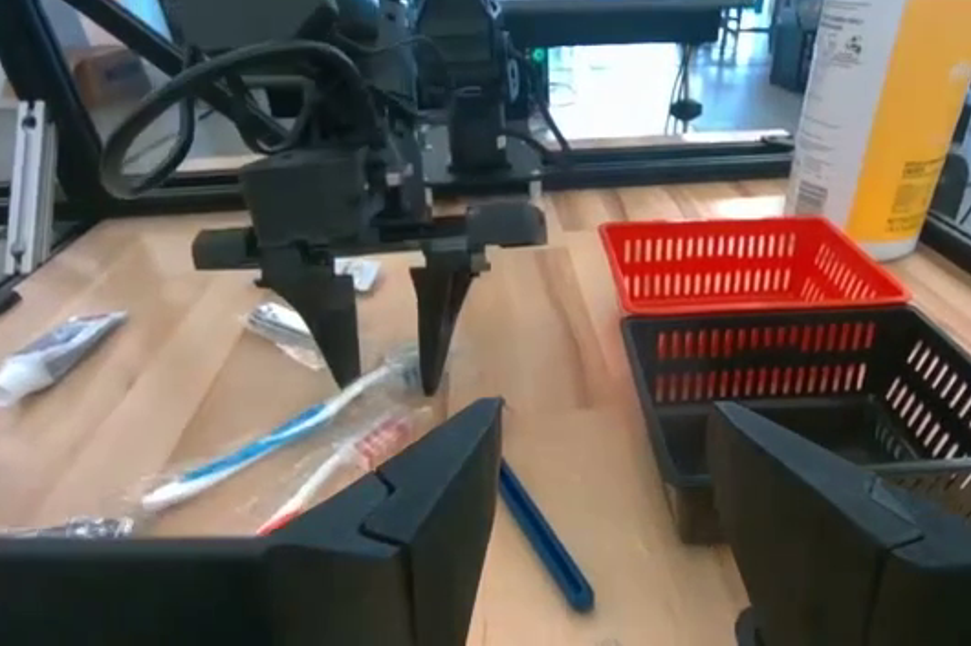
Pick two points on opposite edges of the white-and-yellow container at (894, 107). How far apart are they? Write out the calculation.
Actual span ≈ 10.6 cm
Edge pixels: (808, 79), (954, 128)
Apparent span = √((954 - 808)² + (128 - 79)²) = 154 px
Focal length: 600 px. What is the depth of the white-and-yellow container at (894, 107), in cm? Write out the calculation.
Distance = focal length × actual span / apparent span = 600 × 10.6 / 154 = 41.3 cm
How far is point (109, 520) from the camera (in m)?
0.261
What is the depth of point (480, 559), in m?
0.092
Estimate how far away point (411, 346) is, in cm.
37.3
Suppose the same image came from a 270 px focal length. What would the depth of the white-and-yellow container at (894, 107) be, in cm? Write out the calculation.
Distance = focal length × actual span / apparent span = 270 × 10.6 / 154 = 18.6 cm
